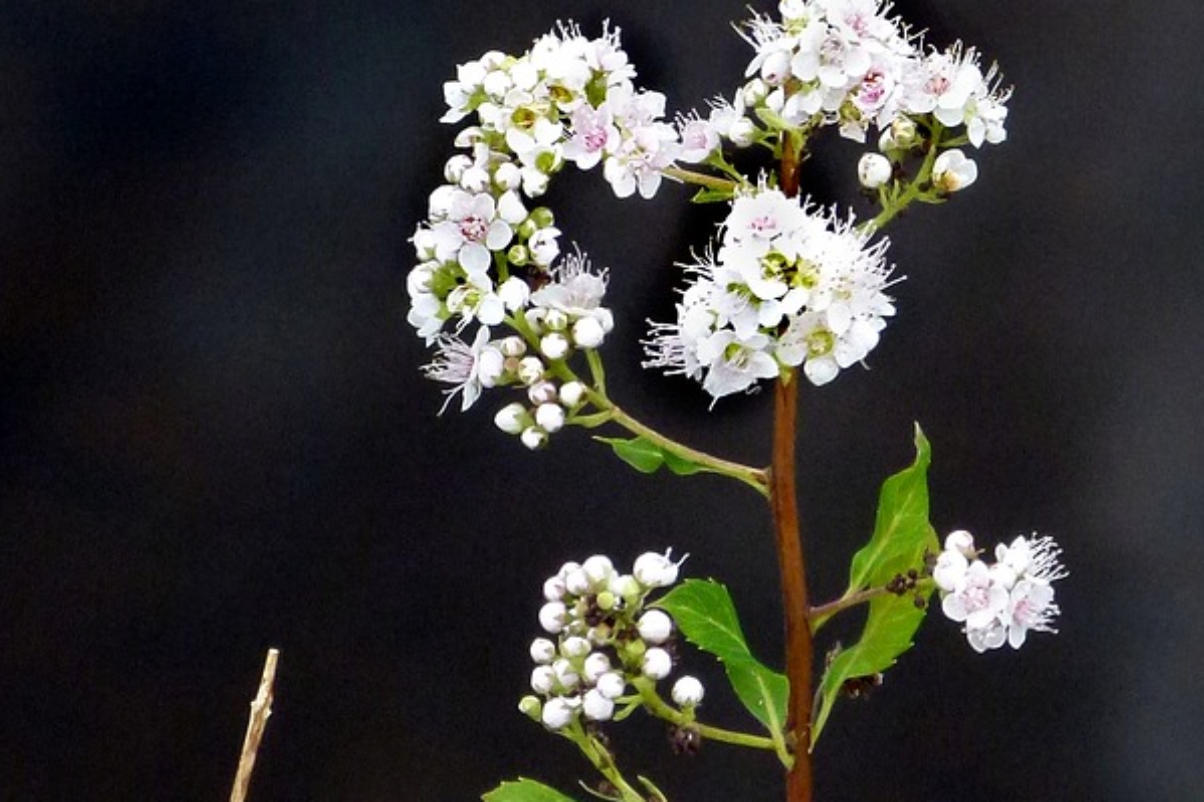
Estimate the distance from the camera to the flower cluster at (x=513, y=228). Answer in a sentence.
It's about 35.0 cm away.
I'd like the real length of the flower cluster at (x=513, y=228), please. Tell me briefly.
About 4.1 cm, I think.
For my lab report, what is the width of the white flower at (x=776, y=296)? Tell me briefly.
2.5 cm or so.
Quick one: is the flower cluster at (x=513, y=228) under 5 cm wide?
Yes.
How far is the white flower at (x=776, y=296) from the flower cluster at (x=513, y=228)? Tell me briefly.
~3.0 cm
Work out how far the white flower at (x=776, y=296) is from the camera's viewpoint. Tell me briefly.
Roughly 33.9 cm.
